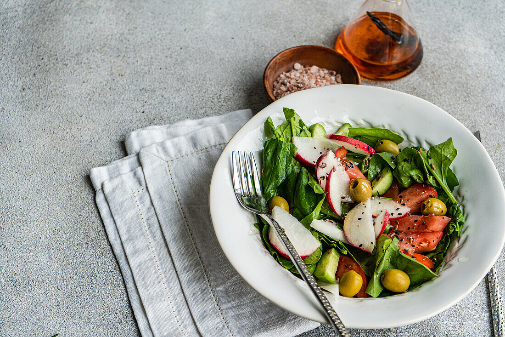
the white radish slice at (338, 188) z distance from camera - 469 millimeters.
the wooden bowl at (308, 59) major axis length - 95 millimeters.
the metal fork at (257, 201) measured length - 180 millimeters.
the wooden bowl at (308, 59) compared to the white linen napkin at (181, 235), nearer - The white linen napkin.
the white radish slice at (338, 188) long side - 44 millimeters.
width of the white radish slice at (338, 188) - 20 millimeters.
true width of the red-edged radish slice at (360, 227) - 24 millimeters.
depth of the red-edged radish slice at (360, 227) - 451 millimeters.
